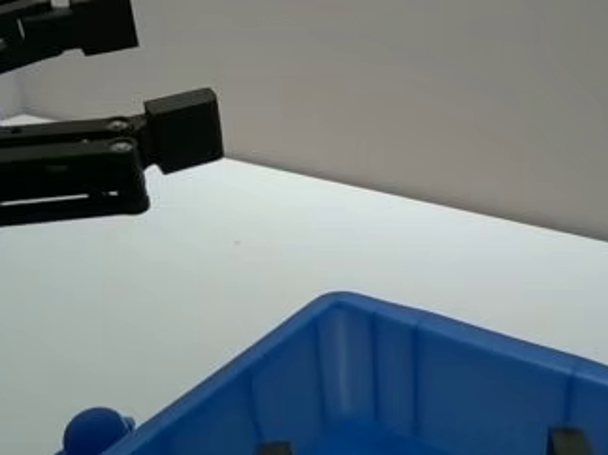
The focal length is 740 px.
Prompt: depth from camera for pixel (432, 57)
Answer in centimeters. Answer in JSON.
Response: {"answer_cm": 57.6}

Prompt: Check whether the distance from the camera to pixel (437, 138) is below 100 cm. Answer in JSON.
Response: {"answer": true}

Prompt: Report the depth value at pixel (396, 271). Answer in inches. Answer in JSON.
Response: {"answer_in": 20.3}

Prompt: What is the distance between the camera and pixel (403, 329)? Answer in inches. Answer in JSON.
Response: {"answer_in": 13.1}

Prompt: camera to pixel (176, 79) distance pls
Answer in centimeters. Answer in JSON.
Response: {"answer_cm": 74.8}

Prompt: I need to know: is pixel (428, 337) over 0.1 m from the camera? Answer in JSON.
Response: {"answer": true}

